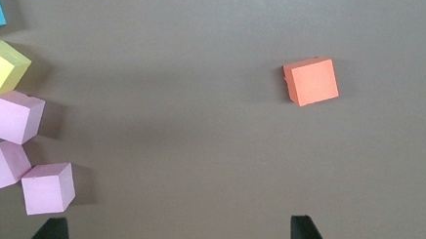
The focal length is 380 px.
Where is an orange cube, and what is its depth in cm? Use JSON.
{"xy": [312, 83], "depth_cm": 55.9}
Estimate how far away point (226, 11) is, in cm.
60.1
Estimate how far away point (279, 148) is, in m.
0.638
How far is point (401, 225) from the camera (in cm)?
66.2
